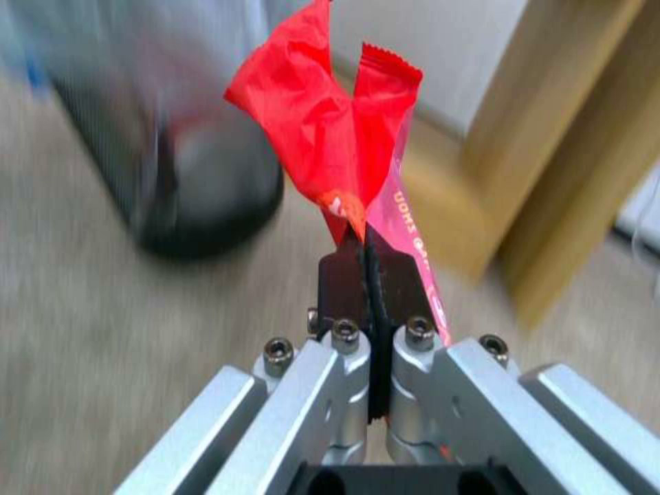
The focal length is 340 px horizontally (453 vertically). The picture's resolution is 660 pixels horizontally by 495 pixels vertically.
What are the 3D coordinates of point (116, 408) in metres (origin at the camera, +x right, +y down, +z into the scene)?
(-0.198, 0.113, 0.306)

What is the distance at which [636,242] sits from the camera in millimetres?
1166

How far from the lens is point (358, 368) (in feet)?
0.289

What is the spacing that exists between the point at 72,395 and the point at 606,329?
0.921 m

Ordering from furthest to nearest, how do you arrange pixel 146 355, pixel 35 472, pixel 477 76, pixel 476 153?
1. pixel 477 76
2. pixel 476 153
3. pixel 146 355
4. pixel 35 472

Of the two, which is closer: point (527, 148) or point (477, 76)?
point (527, 148)

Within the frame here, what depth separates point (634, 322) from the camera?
0.782 metres

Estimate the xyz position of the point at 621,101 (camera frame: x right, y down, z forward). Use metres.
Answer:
(0.441, -0.165, 0.502)

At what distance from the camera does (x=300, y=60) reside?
0.411 feet

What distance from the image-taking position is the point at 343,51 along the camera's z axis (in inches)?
44.20

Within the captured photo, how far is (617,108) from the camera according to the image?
0.506 m

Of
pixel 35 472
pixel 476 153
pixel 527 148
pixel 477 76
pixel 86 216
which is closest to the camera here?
pixel 35 472

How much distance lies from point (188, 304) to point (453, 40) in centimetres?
99.3

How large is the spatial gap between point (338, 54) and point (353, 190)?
1.110 metres

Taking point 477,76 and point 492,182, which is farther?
point 477,76

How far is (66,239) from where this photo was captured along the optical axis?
0.406 metres

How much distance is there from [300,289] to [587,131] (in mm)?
519

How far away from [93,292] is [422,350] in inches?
16.04

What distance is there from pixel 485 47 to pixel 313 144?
1100mm

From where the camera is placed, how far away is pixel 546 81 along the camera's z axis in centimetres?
55.2

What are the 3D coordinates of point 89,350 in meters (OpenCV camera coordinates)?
(-0.242, 0.079, 0.332)

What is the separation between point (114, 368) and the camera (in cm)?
32.9

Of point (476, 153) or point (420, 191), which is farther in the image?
point (476, 153)
